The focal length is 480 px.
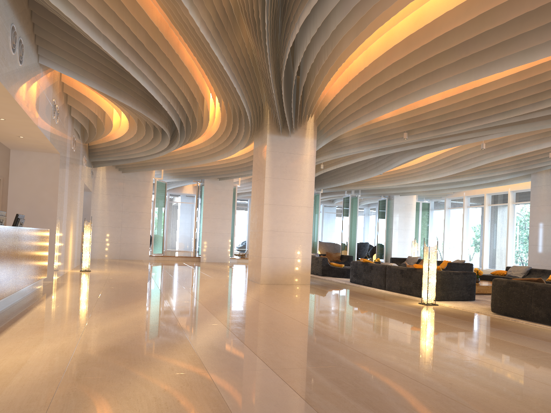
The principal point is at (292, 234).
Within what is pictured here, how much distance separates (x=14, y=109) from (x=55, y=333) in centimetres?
334

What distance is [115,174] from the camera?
1936cm

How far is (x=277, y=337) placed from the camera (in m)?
5.00

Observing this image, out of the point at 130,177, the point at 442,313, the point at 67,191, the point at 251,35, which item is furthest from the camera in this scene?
the point at 130,177

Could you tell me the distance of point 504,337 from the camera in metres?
5.63

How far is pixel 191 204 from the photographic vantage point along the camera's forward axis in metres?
27.6

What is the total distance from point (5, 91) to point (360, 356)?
493 centimetres

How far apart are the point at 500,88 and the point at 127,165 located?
1457cm

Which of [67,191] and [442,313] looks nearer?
[442,313]

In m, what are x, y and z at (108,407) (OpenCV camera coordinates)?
(-1.07, 1.01, 2.78)

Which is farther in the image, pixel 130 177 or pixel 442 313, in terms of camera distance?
pixel 130 177

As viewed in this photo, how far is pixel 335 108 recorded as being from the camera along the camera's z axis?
10.3m

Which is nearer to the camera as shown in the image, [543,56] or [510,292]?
[543,56]

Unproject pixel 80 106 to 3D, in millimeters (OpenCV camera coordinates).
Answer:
(-4807, -2901, 10869)

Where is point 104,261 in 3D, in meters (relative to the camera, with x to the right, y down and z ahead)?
(-6.81, 1.00, 17.29)

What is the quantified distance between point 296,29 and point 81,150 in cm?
1024

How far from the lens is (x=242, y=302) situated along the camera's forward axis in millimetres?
7716

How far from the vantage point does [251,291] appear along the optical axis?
30.8 feet

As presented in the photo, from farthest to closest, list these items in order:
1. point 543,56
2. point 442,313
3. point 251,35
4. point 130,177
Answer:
1. point 130,177
2. point 442,313
3. point 251,35
4. point 543,56

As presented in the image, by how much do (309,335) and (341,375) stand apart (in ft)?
5.02

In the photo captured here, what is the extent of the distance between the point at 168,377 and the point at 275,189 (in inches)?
319

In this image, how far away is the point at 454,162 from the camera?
1484 cm

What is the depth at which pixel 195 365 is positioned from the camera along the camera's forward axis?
3.78 metres
